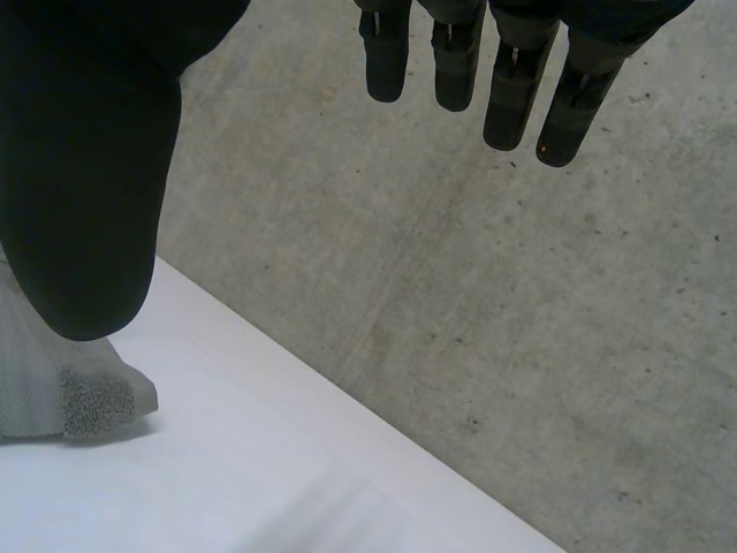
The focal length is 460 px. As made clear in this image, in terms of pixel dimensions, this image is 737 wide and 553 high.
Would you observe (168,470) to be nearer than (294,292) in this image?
Yes

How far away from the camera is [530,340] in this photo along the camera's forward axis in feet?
2.058

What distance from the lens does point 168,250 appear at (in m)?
0.873

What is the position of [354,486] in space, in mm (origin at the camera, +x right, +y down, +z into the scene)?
(-11, 233, 493)

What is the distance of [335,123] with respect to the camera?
751 mm

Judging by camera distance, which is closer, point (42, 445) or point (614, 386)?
point (42, 445)

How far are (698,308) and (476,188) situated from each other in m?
0.319

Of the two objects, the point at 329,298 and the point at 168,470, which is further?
the point at 329,298

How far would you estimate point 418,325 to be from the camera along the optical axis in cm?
68.7

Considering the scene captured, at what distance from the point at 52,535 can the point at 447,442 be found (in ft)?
1.648

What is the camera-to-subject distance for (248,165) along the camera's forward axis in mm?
812

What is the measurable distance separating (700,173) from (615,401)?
0.307 metres

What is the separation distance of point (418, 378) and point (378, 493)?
0.210m

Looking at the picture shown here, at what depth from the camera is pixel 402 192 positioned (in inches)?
27.71

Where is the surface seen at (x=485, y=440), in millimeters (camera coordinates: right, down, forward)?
(172, 239, 644)

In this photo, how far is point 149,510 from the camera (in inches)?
13.21

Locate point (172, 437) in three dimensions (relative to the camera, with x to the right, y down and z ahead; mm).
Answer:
(-180, 154, 422)

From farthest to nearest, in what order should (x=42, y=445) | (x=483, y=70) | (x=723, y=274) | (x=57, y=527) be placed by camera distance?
(x=483, y=70) > (x=723, y=274) > (x=42, y=445) > (x=57, y=527)

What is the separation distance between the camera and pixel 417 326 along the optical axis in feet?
2.255

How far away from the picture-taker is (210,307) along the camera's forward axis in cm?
77.2

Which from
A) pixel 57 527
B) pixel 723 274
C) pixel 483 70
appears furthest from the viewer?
pixel 483 70

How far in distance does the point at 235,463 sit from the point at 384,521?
16.4cm

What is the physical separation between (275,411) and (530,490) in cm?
36.6
